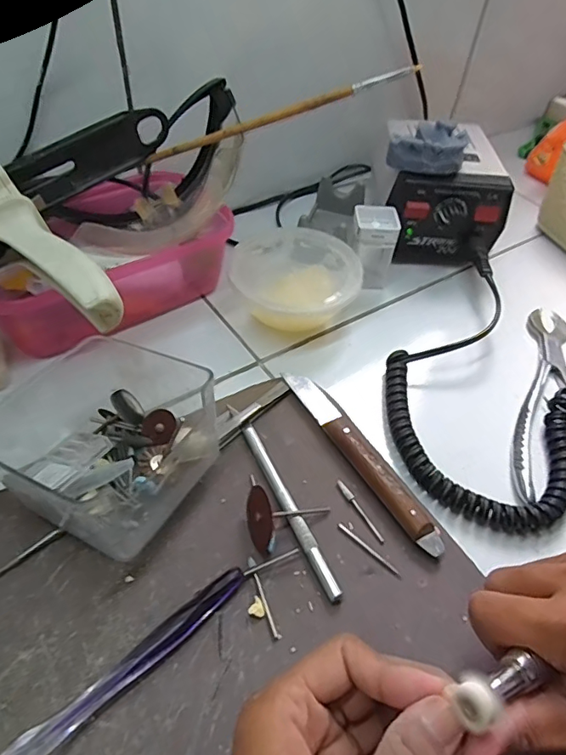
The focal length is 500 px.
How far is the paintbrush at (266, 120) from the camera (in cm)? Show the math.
Opposite edges: (145, 162), (420, 66)
True size across the line of sight: about 20.0 cm
Size in the image = sqrt((420 - 145)^2 + (162 - 66)^2) = 291 px
Depth = focal length * true size / size in the image = 500 * 20.0 / 291 = 34.4 cm
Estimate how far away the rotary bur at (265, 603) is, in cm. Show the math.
Opposite edges: (249, 557), (277, 641)
True size across the line of sight: about 4.6 cm
Size in the image = sqrt((277 - 249)^2 + (641 - 557)^2) = 89 px
Depth = focal length * true size / size in the image = 500 * 4.6 / 89 = 25.8 cm
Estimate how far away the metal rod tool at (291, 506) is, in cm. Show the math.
Opposite edges: (246, 426), (339, 602)
True size across the line of sight: about 11.7 cm
Size in the image = sqrt((339 - 246)^2 + (602 - 426)^2) = 199 px
Depth = focal length * true size / size in the image = 500 * 11.7 / 199 = 29.4 cm
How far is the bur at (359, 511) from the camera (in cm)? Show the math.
Opposite edges: (337, 480), (384, 544)
True size across the line of sight: about 4.7 cm
Size in the image = sqrt((384 - 337)^2 + (544 - 480)^2) = 79 px
Depth = focal length * true size / size in the image = 500 * 4.7 / 79 = 29.7 cm
